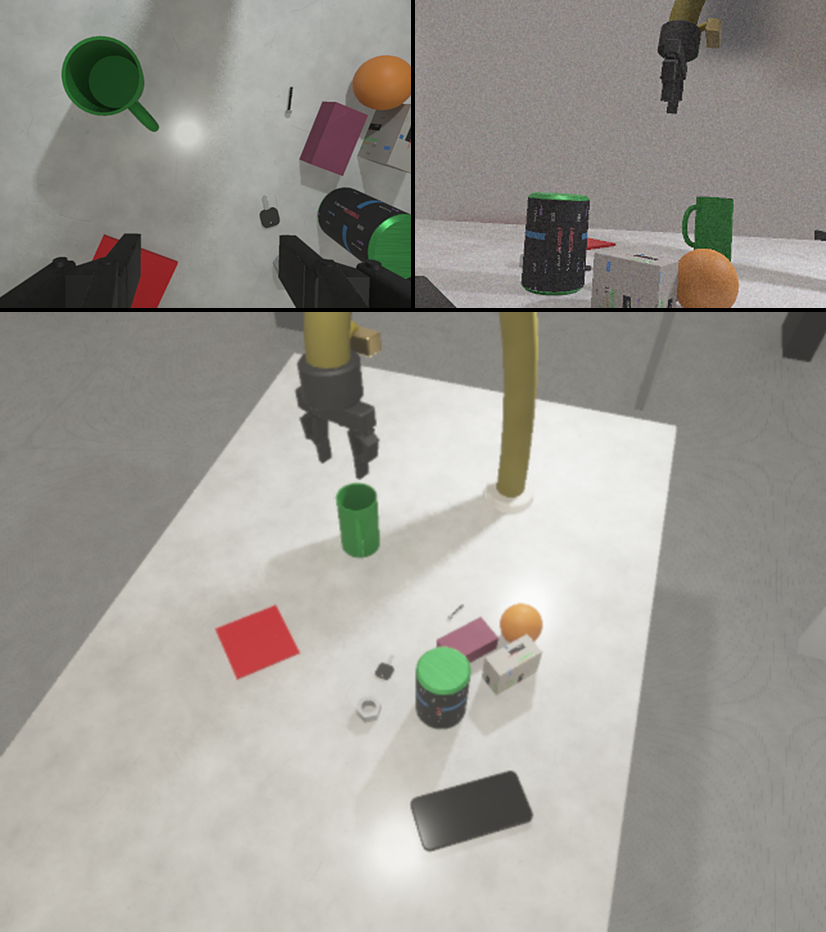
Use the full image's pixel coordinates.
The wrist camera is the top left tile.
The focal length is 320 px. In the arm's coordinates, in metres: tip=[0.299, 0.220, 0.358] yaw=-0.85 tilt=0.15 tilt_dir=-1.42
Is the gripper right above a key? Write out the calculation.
Key: at (269, 215)
Going straight down, the gripper lands at: (169, 150)
Offset right in the picture ≈ 0.132 m
Offset up in the picture ≈ -0.087 m
Picture right, in the arm's axes = (cos(yaw), sin(yaw)) = (cos(-0.85), sin(-0.85)) = (0.660, -0.751)
Picture up, in the arm's axes = (-sin(yaw), cos(yaw)) = (0.751, 0.660)
Move = offset right × picture right + offset up × picture up = 0.132 × (0.660, -0.751) + (-0.087) × (0.751, 0.660) = (0.022, -0.157) m
New position = tip + move = (0.299, 0.220) + (0.022, -0.157) = (0.321, 0.063) m
Length of the move = √(0.022² + (-0.157)²) = 0.159 m
Lined up (within 0.02 m)? 0.159 ≥ 0.02, so no
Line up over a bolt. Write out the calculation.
Bolt: at (290, 101)
Going straight down, the gripper lands at: (169, 150)
Offset right in the picture ≈ 0.152 m
Offset up in the picture ≈ 0.064 m
Picture right, in the arm's axes = (cos(yaw), sin(yaw)) = (cos(-0.85), sin(-0.85)) = (0.660, -0.751)
Picture up, in the arm's axes = (-sin(yaw), cos(yaw)) = (0.751, 0.660)
Move = offset right × picture right + offset up × picture up = 0.152 × (0.660, -0.751) + 0.064 × (0.751, 0.660) = (0.148, -0.072) m
New position = tip + move = (0.299, 0.220) + (0.148, -0.072) = (0.447, 0.148) m
Length of the move = √(0.148² + (-0.072)²) = 0.165 m
Lined up already (within 0.02 m)? 0.165 ≥ 0.02, so no
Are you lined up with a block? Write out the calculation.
Block: at (333, 137)
Going straight down, the gripper lands at: (169, 150)
Offset right in the picture ≈ 0.200 m
Offset up in the picture ≈ 0.021 m
Picture right, in the arm's axes = (cos(yaw), sin(yaw)) = (cos(-0.85), sin(-0.85)) = (0.660, -0.751)
Picture up, in the arm's axes = (-sin(yaw), cos(yaw)) = (0.751, 0.660)
Move = offset right × picture right + offset up × picture up = 0.200 × (0.660, -0.751) + 0.021 × (0.751, 0.660) = (0.148, -0.136) m
New position = tip + move = (0.299, 0.220) + (0.148, -0.136) = (0.447, 0.084) m
Length of the move = √(0.148² + (-0.136)²) = 0.201 m
Lined up (within 0.02 m)? 0.201 ≥ 0.02, so no
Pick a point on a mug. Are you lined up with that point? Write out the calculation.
Mug: at (105, 78)
Going straight down, the gripper lands at: (169, 150)
Offset right in the picture ≈ -0.077 m
Offset up in the picture ≈ 0.086 m
Picture right, in the arm's axes = (cos(yaw), sin(yaw)) = (cos(-0.85), sin(-0.85)) = (0.660, -0.751)
Picture up, in the arm's axes = (-sin(yaw), cos(yaw)) = (0.751, 0.660)
Move = offset right × picture right + offset up × picture up = -0.077 × (0.660, -0.751) + 0.086 × (0.751, 0.660) = (0.014, 0.115) m
New position = tip + move = (0.299, 0.220) + (0.014, 0.115) = (0.313, 0.335) m
Length of the move = √(0.014² + 0.115²) = 0.116 m
Lined up (within 0.02 m)? 0.116 ≥ 0.02, so no
